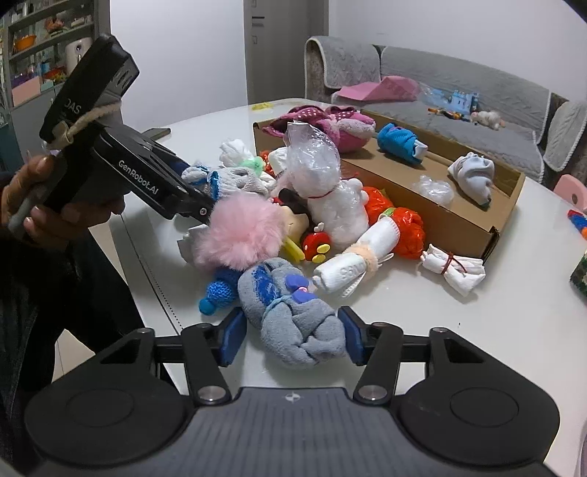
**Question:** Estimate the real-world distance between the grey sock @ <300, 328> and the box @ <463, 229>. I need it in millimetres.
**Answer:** roughly 153mm

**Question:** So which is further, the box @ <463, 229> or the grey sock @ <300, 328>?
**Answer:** the box

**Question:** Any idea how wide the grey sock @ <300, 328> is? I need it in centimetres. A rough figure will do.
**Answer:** About 3cm.

